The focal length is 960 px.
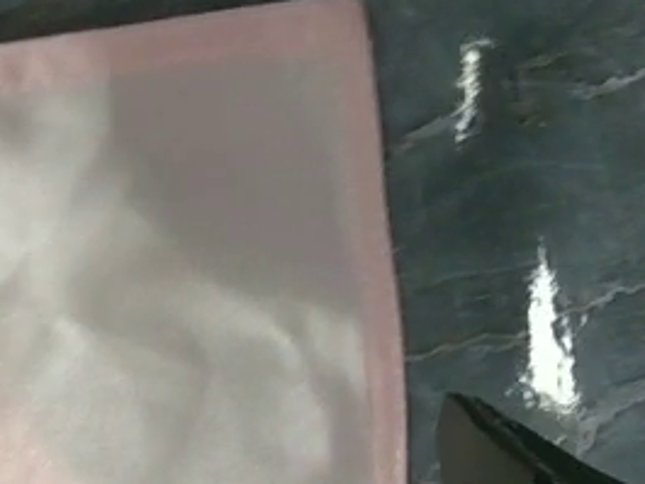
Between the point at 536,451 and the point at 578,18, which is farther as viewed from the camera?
the point at 578,18

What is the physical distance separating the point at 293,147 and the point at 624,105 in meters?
0.057

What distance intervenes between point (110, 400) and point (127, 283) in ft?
0.079

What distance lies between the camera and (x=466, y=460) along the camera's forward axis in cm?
13.7

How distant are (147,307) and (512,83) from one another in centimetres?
7.8

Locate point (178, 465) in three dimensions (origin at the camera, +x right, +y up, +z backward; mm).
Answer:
(-29, -45, -186)

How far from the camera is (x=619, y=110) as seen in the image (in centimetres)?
16.8

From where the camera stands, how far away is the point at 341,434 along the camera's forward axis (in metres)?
0.186

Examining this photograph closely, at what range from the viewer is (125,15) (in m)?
0.167

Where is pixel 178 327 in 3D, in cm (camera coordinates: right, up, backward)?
(-2.8, -1.6, -18.2)

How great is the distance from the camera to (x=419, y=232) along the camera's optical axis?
0.175 metres

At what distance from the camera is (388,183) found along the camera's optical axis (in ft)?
0.567

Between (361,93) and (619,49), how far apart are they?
0.043 m

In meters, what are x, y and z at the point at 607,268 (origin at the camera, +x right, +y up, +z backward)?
(0.050, -0.005, -0.175)

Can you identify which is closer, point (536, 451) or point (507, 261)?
point (536, 451)

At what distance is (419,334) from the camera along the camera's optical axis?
180mm

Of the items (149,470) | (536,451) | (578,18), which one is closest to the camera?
(536,451)

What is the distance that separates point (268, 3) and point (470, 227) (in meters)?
0.053

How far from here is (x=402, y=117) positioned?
170mm

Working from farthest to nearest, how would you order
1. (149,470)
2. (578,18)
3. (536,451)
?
(149,470), (578,18), (536,451)

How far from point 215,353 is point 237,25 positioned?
0.202 ft

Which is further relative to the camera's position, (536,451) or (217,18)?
(217,18)

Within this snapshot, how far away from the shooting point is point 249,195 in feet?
0.572
